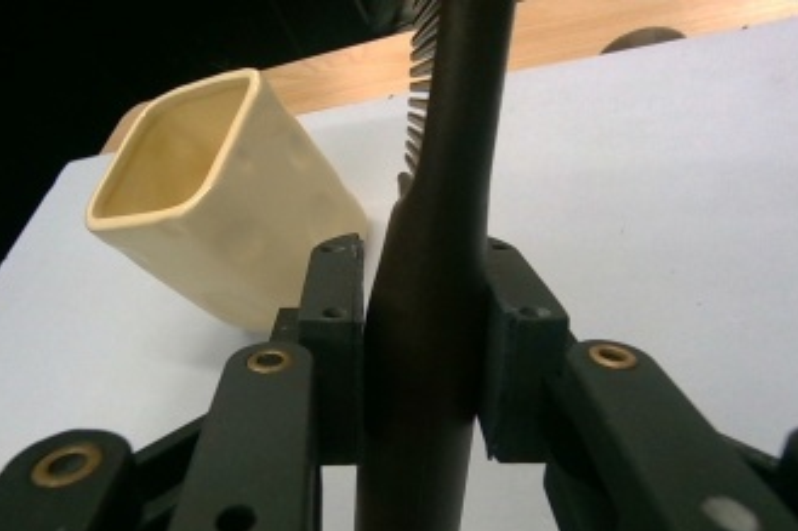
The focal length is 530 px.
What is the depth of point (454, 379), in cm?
8.7
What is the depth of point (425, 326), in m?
0.084
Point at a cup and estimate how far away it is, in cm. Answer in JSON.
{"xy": [221, 197], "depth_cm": 20.4}
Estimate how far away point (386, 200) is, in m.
0.314
